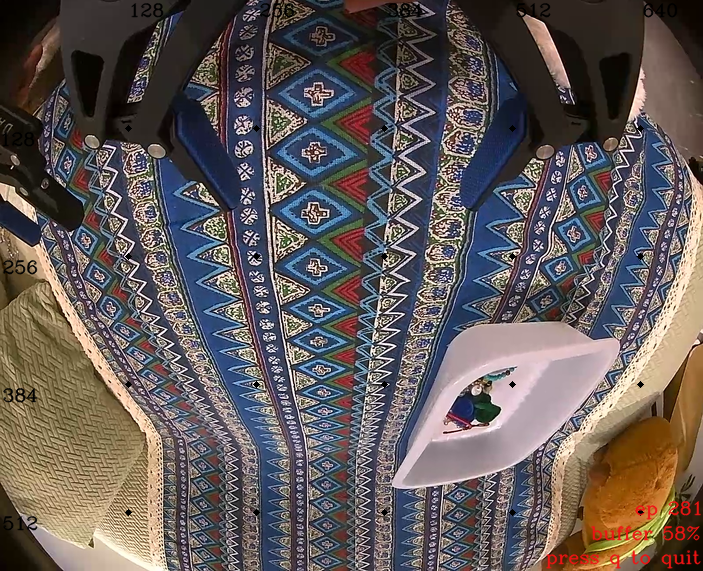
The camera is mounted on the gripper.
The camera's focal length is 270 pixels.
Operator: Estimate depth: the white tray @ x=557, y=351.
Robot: About 15.0 cm.
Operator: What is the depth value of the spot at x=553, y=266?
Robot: About 18.4 cm.
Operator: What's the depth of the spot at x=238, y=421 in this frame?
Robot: About 29.0 cm.
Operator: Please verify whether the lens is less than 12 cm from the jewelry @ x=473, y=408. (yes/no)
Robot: No.
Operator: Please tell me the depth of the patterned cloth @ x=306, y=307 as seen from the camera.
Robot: About 19.6 cm.
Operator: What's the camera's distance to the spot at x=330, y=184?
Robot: About 14.7 cm.
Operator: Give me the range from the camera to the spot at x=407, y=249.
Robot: About 17.2 cm.
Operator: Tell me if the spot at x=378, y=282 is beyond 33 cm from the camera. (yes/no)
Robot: No.
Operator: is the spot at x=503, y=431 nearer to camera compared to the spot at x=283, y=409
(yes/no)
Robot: No.
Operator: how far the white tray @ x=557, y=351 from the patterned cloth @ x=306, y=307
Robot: About 18.9 cm.
